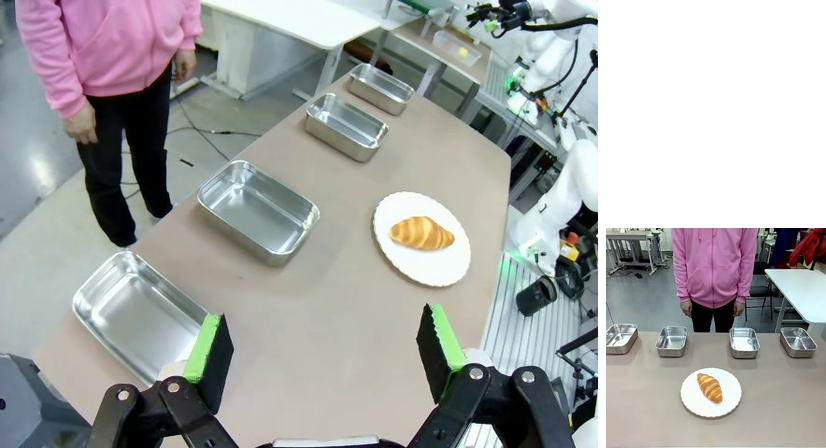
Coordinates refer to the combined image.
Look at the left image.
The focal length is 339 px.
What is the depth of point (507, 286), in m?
0.825
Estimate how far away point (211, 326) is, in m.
0.126
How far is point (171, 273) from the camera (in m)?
0.495
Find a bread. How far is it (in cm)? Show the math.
Position in the image: (420, 232)
Edge pixels: (422, 215), (422, 250)
Size in the image = 250 − 215 = 35 px
Actual size ≈ 6.8 cm
Depth = focal length × actual size ÷ size in the image = 339 × 6.8 ÷ 35 = 65.9 cm
